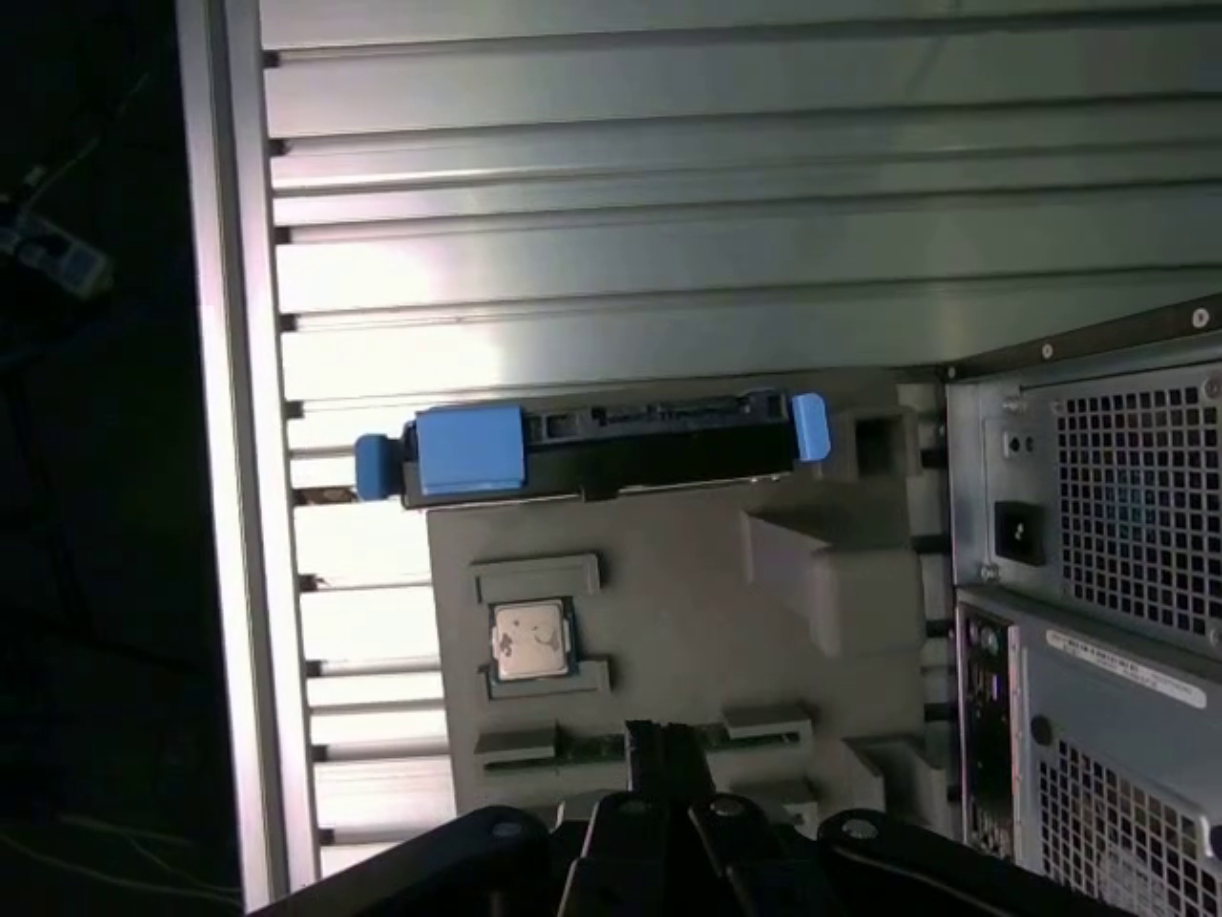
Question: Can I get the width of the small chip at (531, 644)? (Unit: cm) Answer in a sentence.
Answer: A gripper closing on the small chip at (531, 644) needs an opening of about 3.4 centimetres.

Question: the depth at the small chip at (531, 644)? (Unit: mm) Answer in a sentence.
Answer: Looking through the camera, the small chip at (531, 644) is about 332 millimetres away.

